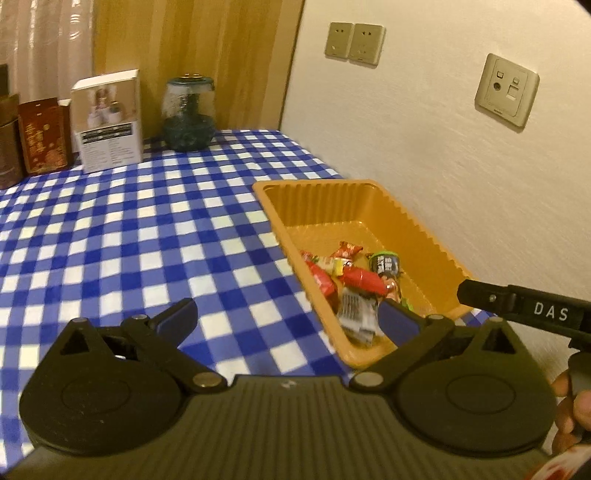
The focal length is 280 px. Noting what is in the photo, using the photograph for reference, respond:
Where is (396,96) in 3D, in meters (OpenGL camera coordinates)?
(0.193, 0.243, -0.420)

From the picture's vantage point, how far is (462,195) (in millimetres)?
355

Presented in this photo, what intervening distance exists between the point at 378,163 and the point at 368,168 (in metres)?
0.028

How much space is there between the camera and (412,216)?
37.1cm

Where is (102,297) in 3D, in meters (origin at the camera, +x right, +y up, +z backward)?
(-0.210, -0.073, -0.255)

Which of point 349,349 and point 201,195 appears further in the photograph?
point 201,195

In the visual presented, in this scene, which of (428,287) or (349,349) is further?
(428,287)

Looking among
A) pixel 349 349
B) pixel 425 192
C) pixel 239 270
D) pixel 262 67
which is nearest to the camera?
pixel 349 349

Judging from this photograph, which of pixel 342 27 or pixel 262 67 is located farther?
pixel 262 67

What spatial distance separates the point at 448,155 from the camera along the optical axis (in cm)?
36.4

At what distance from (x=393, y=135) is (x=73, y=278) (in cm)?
54.6

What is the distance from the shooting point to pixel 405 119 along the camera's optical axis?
1.371 feet

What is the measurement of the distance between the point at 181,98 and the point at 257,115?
27.5 centimetres

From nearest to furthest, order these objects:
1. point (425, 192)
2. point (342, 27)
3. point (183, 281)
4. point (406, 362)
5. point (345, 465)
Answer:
point (345, 465) → point (406, 362) → point (183, 281) → point (425, 192) → point (342, 27)

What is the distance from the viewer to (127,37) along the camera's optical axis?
419mm

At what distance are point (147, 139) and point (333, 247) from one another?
1.753ft

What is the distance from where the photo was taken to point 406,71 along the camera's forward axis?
1.264 feet

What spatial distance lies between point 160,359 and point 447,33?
1.654 ft

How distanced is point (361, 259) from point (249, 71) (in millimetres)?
560

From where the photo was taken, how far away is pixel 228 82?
2.039 ft

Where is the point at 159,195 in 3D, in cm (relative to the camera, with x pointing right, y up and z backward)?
(-21.5, 6.3, -42.6)

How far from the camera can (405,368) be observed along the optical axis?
63mm

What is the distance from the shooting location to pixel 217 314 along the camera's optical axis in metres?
0.274
